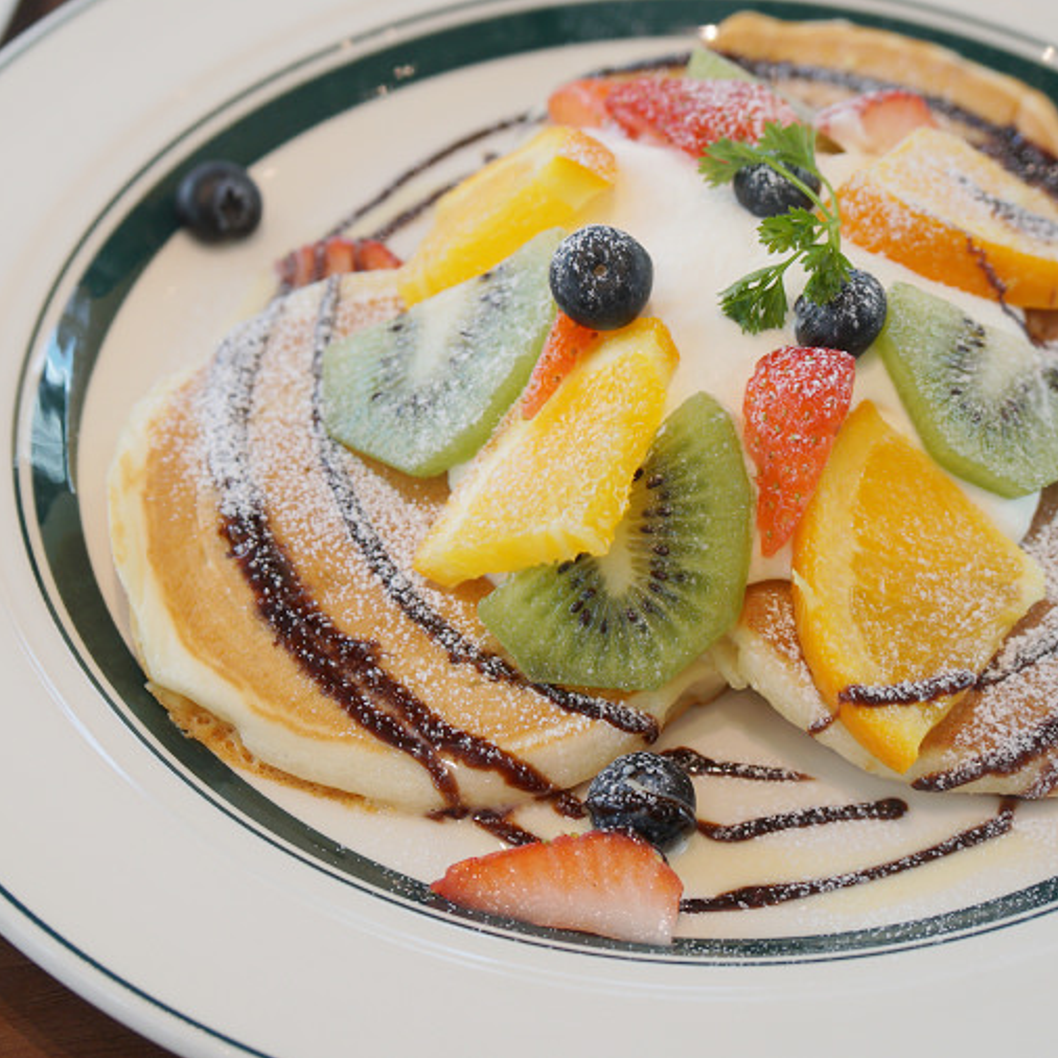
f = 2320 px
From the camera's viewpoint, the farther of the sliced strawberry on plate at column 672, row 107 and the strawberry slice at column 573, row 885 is the sliced strawberry on plate.
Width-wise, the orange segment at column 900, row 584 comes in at 36 millimetres.
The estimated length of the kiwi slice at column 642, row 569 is 46 millimetres.
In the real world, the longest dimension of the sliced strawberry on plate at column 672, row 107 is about 43 millimetres.
